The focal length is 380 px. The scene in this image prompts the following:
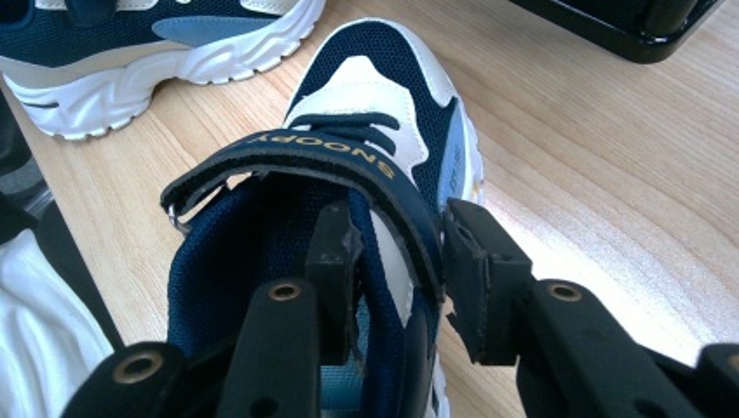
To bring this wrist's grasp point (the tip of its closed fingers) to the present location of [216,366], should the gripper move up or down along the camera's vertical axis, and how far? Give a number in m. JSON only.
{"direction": "down", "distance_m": 0.021}

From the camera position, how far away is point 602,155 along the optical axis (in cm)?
17.1

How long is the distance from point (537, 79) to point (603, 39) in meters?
0.035

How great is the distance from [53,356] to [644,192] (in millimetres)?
382

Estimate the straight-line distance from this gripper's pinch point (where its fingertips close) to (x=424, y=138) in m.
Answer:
0.043

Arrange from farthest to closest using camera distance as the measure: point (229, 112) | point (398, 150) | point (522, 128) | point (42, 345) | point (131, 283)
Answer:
1. point (42, 345)
2. point (229, 112)
3. point (131, 283)
4. point (522, 128)
5. point (398, 150)

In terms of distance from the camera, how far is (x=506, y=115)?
0.189 m

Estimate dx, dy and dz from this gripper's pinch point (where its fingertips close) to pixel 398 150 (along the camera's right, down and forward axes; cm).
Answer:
(0.1, -2.6, 1.6)

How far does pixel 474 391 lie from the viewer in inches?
5.96

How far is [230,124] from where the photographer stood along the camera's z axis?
23.3cm

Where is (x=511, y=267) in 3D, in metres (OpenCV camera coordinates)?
(0.027, 0.011, 0.071)

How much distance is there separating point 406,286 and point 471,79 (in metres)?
0.150

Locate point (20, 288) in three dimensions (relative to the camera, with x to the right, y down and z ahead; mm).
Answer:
(-287, 66, 310)

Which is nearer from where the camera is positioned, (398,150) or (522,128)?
(398,150)

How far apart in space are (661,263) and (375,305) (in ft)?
0.448

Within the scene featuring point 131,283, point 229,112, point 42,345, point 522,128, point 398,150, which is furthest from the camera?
point 42,345

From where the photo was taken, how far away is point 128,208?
0.760 feet

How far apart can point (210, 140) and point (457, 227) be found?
0.193 m

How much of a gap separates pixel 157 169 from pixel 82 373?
16.9 centimetres

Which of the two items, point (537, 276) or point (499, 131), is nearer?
point (537, 276)

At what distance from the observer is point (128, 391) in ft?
0.170

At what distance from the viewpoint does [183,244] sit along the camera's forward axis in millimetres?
98

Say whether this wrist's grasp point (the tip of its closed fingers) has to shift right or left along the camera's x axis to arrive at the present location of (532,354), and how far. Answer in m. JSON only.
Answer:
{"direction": "right", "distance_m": 0.020}

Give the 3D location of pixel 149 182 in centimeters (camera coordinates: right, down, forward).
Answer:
(-13.6, -1.6, 23.4)

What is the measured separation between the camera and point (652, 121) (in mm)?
170

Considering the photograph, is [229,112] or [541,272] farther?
[229,112]

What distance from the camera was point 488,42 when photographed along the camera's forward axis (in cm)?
20.6
